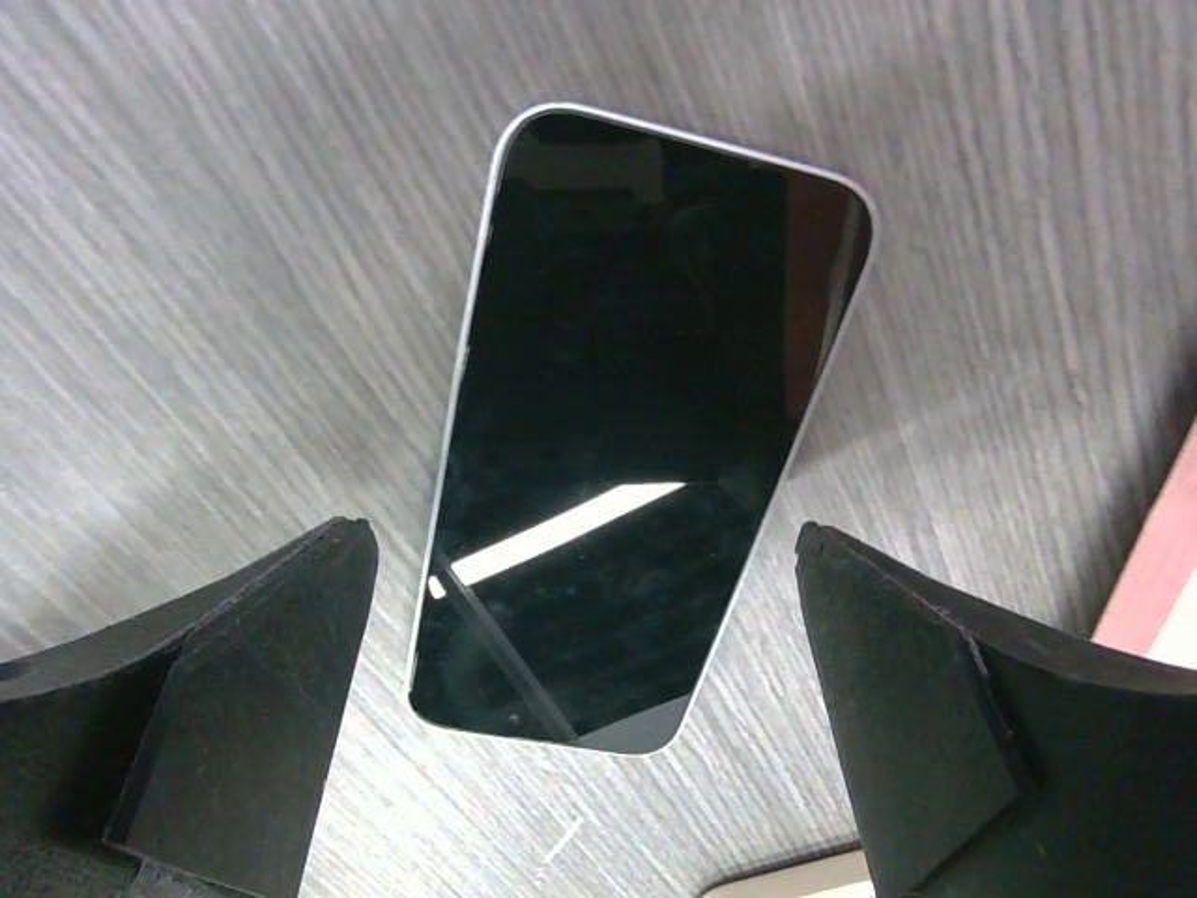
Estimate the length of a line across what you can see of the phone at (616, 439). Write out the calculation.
Physical size ~ 7.0 cm
Opposite edges: (451, 403), (780, 476)
Size in the image = sqrt((780 - 451)**2 + (476 - 403)**2) = 337 px
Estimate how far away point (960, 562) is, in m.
0.18
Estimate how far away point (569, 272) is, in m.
0.14
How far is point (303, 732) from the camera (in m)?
0.11
